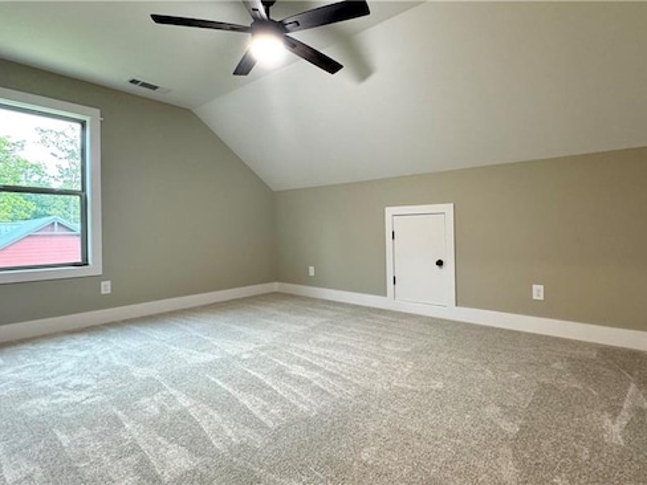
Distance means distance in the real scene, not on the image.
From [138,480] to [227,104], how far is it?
359 cm

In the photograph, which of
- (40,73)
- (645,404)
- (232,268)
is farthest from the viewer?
(232,268)

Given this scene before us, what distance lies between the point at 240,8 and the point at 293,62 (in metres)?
0.75

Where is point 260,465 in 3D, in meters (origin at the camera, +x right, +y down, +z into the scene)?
(-0.25, 0.89, 1.37)

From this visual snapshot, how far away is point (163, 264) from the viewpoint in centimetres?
403

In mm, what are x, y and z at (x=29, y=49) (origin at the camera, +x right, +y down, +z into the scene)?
(-2363, -1558, 2852)

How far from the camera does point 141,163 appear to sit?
385 centimetres

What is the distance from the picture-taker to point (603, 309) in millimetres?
2604

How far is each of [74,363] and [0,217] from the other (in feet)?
5.22

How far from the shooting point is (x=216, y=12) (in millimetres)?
2369

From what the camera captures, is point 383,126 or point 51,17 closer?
point 51,17

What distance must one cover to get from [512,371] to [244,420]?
166 cm

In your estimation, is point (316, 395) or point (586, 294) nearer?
point (316, 395)

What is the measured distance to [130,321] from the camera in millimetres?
3621

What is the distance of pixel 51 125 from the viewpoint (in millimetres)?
3357

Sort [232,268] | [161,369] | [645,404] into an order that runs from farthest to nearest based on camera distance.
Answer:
[232,268] → [161,369] → [645,404]

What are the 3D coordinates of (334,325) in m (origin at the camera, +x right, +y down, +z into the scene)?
(0.12, 0.80, 3.31)

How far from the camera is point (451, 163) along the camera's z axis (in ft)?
11.0

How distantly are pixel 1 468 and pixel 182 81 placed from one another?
126 inches

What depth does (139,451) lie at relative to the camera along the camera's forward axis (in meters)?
1.49

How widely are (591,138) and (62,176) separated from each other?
4.66m

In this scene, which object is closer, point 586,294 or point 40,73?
point 586,294

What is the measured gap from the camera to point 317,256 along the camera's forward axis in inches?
183
